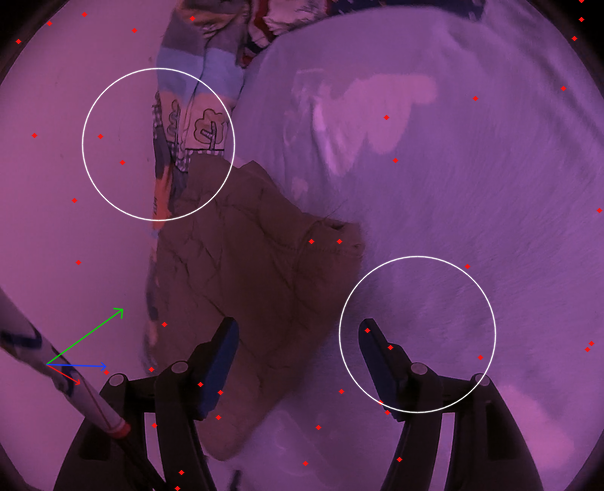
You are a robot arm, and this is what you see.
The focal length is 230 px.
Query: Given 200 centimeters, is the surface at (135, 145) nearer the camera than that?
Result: yes
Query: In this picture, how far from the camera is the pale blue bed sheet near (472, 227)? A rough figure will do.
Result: 10 centimeters
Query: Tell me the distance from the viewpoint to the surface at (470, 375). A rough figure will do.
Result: 9 centimeters
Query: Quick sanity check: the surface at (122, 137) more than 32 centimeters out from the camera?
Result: yes
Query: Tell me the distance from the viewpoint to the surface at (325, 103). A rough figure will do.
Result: 21 centimeters
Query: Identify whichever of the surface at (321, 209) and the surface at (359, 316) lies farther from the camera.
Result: the surface at (321, 209)
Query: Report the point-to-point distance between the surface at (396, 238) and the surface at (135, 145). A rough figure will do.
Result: 106 centimeters
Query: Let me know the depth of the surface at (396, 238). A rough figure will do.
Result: 15 centimeters
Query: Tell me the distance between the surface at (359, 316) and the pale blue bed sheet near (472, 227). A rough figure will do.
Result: 11 centimeters
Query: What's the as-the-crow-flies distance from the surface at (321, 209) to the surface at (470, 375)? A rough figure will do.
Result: 18 centimeters
